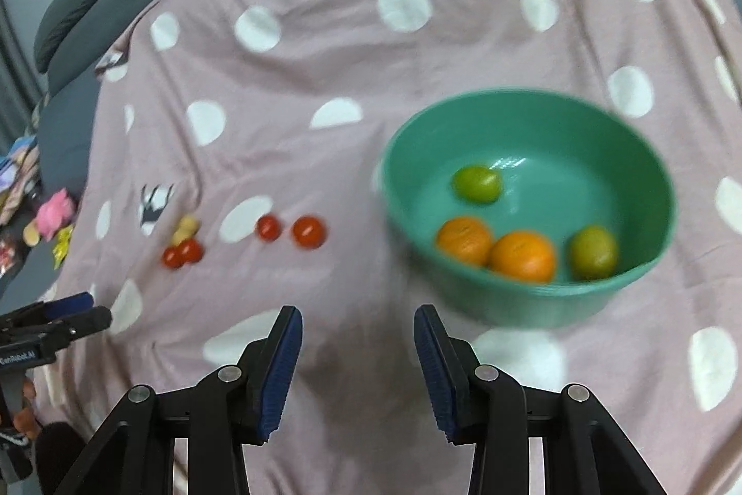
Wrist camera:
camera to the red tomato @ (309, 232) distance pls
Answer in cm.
27.2 cm

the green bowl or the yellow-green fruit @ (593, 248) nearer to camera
the yellow-green fruit

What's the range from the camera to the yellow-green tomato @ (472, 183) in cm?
25.1 cm

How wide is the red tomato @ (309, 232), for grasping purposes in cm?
3.2 cm

